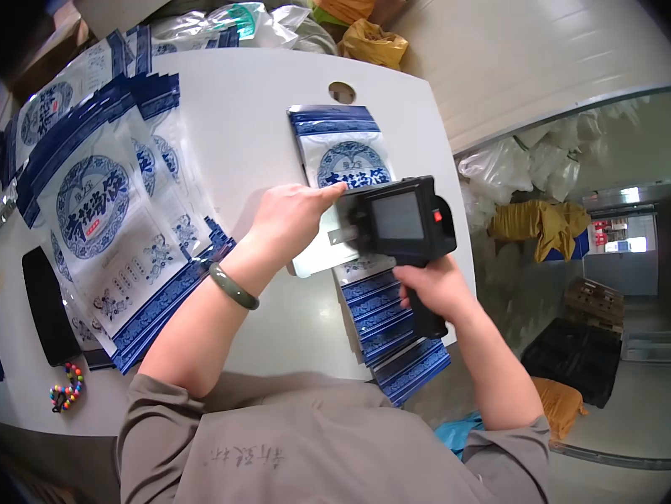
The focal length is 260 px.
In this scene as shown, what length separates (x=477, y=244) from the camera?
1458 millimetres

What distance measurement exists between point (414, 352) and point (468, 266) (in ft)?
0.71

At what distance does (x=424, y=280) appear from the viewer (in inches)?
11.27

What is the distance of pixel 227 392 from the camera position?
29.5cm

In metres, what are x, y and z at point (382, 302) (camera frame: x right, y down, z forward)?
(0.071, 0.076, 0.379)

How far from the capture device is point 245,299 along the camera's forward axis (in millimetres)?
256

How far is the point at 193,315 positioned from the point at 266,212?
0.14 meters

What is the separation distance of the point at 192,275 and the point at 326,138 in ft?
0.87

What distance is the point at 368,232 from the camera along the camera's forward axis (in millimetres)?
365

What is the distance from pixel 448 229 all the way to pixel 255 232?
0.22 metres

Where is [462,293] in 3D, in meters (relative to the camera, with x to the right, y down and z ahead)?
(0.147, 0.046, 0.270)

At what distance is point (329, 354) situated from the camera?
386mm

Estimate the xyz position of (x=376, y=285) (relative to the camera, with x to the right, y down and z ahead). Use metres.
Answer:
(0.062, 0.051, 0.385)

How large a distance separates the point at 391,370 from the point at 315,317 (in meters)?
0.15

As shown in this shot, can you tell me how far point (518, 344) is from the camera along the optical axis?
167.1cm

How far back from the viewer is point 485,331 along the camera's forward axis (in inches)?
9.86

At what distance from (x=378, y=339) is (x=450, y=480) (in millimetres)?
235

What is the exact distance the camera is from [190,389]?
20.9 cm
